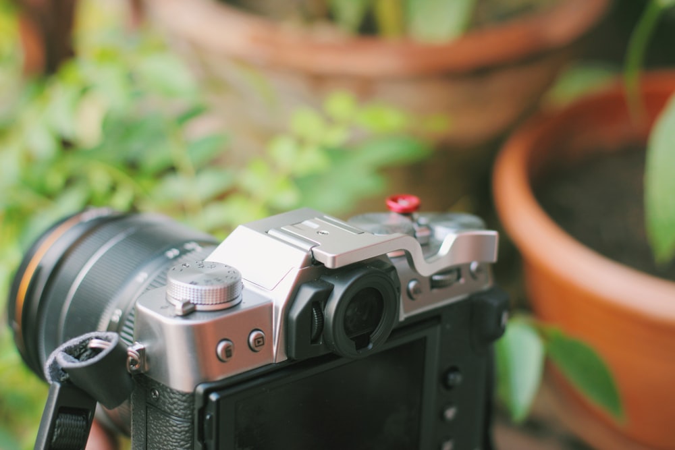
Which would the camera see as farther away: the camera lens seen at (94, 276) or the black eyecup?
The camera lens.
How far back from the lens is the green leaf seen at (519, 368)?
~43.8 cm.
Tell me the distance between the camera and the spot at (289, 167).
~49.9 cm.
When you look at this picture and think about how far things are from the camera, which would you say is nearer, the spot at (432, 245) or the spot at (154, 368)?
The spot at (154, 368).
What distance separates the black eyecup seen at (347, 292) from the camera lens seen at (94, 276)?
~11.5 cm.
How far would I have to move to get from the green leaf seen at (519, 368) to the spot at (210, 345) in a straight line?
~15.0 cm.
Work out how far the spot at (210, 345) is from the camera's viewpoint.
~33.8 cm.
